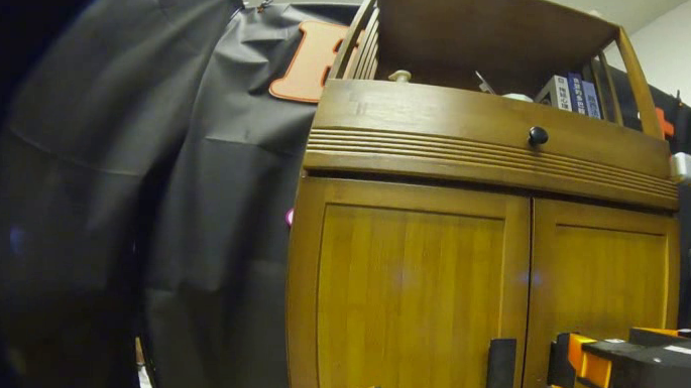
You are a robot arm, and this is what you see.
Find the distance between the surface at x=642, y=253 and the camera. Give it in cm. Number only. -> 29.8
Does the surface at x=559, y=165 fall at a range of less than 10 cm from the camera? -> Nope.
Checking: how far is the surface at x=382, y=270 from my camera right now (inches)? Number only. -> 13.3
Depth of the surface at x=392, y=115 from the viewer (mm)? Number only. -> 394
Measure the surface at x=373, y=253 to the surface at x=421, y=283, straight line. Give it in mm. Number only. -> 64
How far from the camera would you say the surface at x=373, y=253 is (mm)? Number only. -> 346
